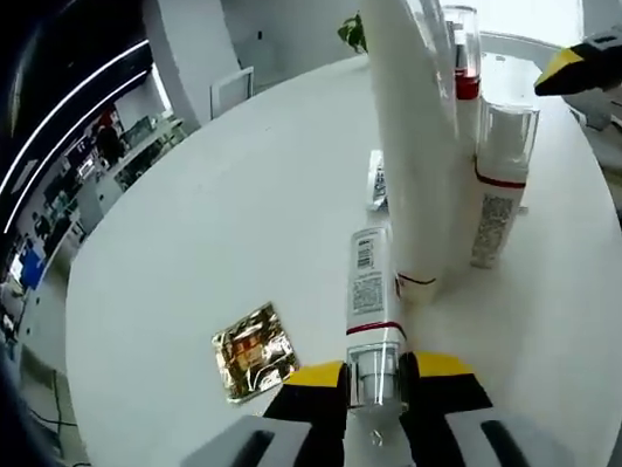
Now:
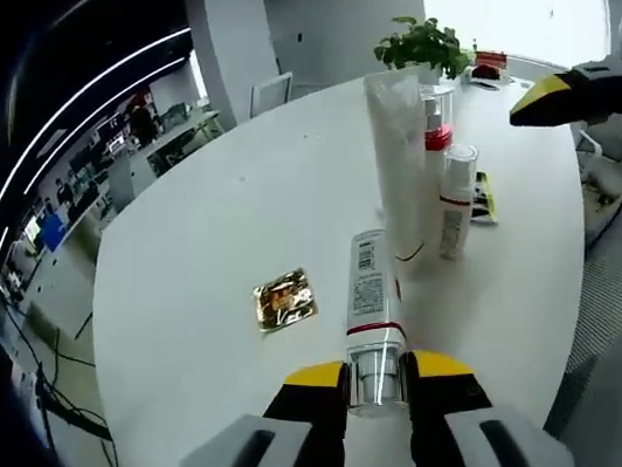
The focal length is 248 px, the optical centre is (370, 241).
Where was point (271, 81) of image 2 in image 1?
[231, 77]
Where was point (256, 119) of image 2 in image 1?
[216, 120]
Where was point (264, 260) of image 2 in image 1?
[222, 293]
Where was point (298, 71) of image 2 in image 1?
[259, 69]
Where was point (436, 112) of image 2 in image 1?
[463, 43]
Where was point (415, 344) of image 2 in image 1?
hidden
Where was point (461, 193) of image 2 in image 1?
[511, 168]
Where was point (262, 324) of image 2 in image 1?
[230, 392]
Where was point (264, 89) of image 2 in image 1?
[224, 87]
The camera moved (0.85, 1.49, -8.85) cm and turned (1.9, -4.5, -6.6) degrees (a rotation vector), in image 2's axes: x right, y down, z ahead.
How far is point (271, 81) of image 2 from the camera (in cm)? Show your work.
Same point in image 1: (231, 77)
Lens distortion: too large to triangulate
Depth by eye: about 97.8 cm
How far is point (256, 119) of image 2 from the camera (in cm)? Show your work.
Same point in image 1: (216, 120)
Lens distortion: too large to triangulate
Depth by eye: about 86.4 cm
